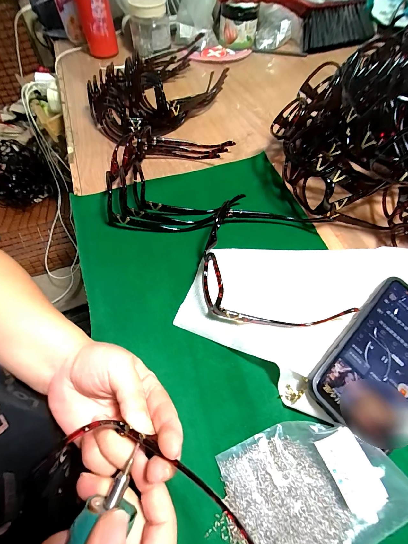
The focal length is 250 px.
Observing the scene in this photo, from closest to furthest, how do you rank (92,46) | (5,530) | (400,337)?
1. (5,530)
2. (400,337)
3. (92,46)

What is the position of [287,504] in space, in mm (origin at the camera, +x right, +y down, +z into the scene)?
(64, 180, 196)

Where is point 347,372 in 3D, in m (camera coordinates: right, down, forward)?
(0.129, 0.091, 0.227)

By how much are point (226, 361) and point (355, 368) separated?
0.387 feet

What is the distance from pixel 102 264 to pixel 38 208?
2.523ft

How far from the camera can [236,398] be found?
23.7 centimetres

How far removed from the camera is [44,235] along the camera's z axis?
0.81 metres

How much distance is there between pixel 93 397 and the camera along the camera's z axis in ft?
0.65

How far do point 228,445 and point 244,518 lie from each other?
4.7cm

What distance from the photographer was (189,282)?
291mm

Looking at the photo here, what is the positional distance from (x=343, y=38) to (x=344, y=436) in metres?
0.82

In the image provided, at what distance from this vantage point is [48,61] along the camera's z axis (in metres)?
0.84

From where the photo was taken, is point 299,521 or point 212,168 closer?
point 299,521

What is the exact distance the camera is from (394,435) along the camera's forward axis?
0.21 metres

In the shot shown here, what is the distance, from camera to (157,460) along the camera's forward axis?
15.5cm

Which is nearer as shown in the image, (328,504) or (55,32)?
(328,504)

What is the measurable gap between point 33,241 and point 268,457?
882 mm

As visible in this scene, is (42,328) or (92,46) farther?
(92,46)

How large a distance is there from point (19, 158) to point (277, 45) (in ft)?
2.83

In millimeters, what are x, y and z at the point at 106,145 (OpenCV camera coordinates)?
(-165, -212, 418)

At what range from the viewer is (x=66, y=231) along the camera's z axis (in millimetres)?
810

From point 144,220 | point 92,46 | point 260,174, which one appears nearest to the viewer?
point 144,220

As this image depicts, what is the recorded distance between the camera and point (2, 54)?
32.33 inches
